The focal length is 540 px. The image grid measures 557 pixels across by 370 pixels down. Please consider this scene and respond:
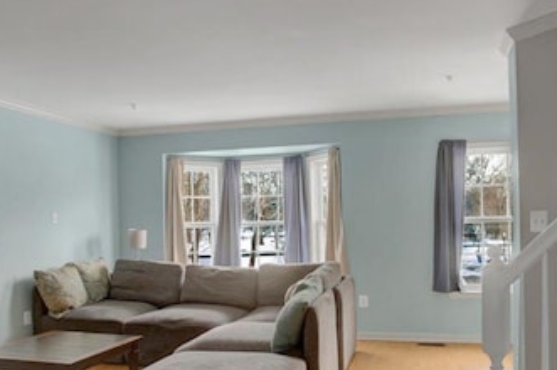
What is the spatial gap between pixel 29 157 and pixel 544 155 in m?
4.35

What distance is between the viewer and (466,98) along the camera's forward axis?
4.99m

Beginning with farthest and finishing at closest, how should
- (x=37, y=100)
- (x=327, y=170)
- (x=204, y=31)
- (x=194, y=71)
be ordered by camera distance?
1. (x=327, y=170)
2. (x=37, y=100)
3. (x=194, y=71)
4. (x=204, y=31)

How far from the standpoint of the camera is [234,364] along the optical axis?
289cm

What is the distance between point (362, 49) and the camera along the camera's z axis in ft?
11.7

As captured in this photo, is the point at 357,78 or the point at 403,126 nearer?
the point at 357,78

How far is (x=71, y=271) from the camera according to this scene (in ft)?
16.9

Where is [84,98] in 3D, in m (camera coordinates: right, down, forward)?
(-1.67, -0.74, 4.85)

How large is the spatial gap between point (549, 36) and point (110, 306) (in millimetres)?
4112

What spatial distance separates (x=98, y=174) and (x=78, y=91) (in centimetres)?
167

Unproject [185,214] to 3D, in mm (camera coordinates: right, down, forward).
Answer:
(-1096, 365, 6498)

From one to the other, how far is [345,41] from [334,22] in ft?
1.07

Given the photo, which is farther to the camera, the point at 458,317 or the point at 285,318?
the point at 458,317

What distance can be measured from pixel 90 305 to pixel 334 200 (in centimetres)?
260

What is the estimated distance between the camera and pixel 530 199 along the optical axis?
3.17 meters

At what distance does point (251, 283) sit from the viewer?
524 centimetres

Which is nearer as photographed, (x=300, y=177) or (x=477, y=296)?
(x=477, y=296)

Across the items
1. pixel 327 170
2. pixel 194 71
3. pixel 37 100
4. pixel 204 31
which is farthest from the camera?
pixel 327 170

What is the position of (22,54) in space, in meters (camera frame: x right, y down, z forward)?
(-1.63, -0.82, 3.61)

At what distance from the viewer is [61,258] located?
215 inches

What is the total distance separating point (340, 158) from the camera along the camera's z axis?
5620 mm

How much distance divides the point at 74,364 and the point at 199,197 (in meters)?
3.58

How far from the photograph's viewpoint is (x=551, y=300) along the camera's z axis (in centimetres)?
302
